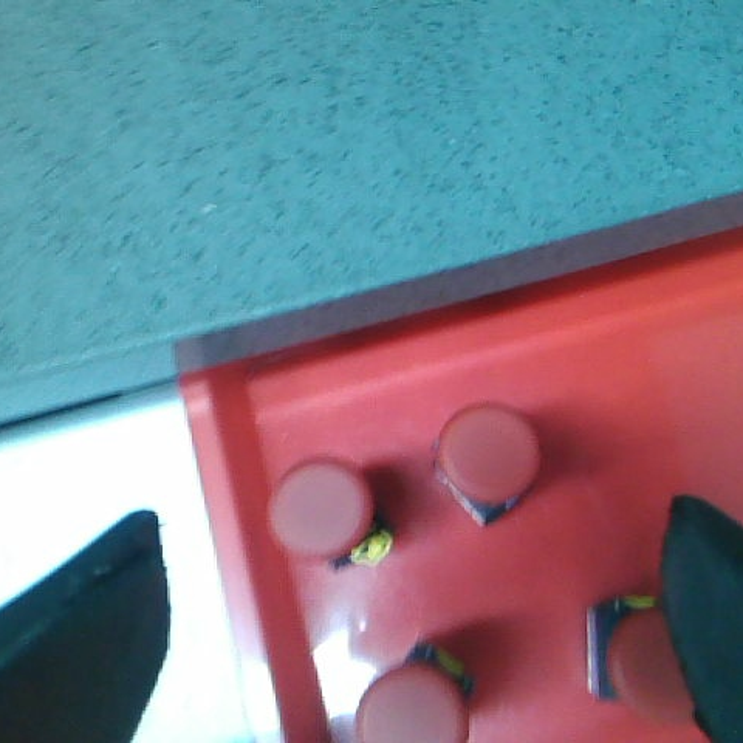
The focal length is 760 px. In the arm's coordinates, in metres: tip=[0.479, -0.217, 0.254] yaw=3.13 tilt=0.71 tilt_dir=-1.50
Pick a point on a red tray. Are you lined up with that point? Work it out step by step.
Red tray: pixel (729, 367)
Where the gripper would land, going straight down: (464, 609)
Offset right in the image: about 0.127 m
Offset up in the image: about 0.104 m
Image right, in the arm's axes = (cos(yaw), sin(yaw)) = (cos(3.13), sin(3.13)) = (-1.000, 0.012)
Image up, in the arm's axes = (-sin(yaw), cos(yaw)) = (-0.012, -1.000)
Move = offset right * image right + offset up * image up = 0.127 * (-1.000, 0.012) + 0.104 * (-0.012, -1.000) = (-0.128, -0.102) m
New position = tip + move = (0.479, -0.217) + (-0.128, -0.102) = (0.351, -0.319) m
Length of the move = sqrt((-0.128)^2 + (-0.102)^2) = 0.164 m
Lined up (within 0.02 m)? 0.164 >= 0.02, so no
